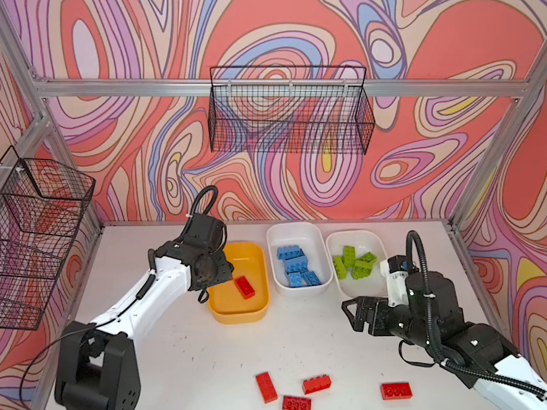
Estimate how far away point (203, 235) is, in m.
0.71
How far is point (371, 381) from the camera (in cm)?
89.9
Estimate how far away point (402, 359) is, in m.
0.67
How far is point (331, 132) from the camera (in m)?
1.05
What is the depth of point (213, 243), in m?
0.74
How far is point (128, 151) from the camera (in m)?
1.08
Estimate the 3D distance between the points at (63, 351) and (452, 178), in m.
1.15
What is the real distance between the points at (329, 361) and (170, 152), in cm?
72.9
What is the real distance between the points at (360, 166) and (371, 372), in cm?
60.2
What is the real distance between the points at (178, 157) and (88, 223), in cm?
39.5
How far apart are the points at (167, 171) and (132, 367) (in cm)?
77.7
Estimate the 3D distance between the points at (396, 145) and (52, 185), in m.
0.96
